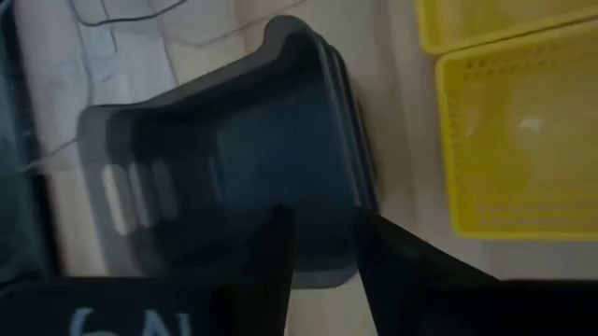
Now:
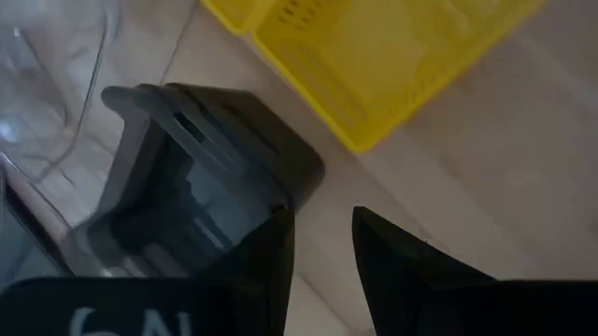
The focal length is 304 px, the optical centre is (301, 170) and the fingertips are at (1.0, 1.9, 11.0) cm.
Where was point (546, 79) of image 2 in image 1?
out of view
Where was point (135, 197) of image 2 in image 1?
[187, 109]
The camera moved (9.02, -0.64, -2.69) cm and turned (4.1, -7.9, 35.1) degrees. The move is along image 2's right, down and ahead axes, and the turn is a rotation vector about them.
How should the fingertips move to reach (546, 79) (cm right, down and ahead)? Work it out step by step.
Match in image 1: out of view, so can't triangulate
Depth ≈ 19.1 cm
Right of the camera ≈ 15.7 cm
Down from the camera ≈ -5.8 cm
From the fingertips = (right, down, depth) - fingertips = (15.7, -5.8, 19.1) - (1.0, 1.9, 11.0) = (14.7, -7.7, 8.1) cm
Would the fingertips close on that exact spot? no
